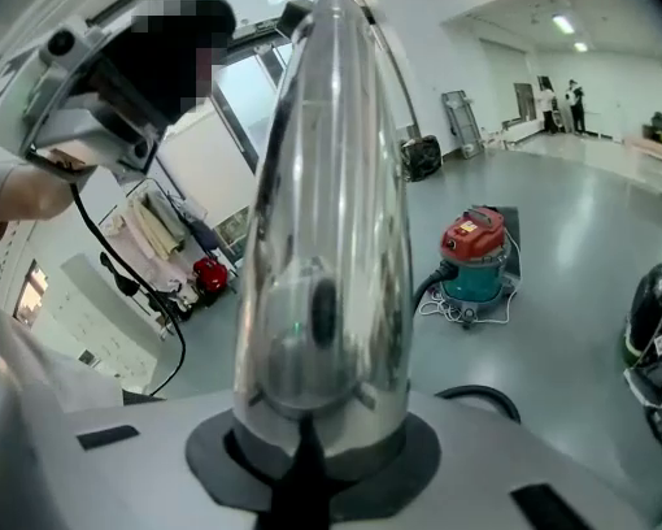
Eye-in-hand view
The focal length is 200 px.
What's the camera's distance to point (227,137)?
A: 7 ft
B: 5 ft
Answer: A: 7 ft
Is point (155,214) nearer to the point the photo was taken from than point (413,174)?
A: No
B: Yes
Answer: B: Yes
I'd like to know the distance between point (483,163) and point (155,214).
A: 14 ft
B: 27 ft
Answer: A: 14 ft
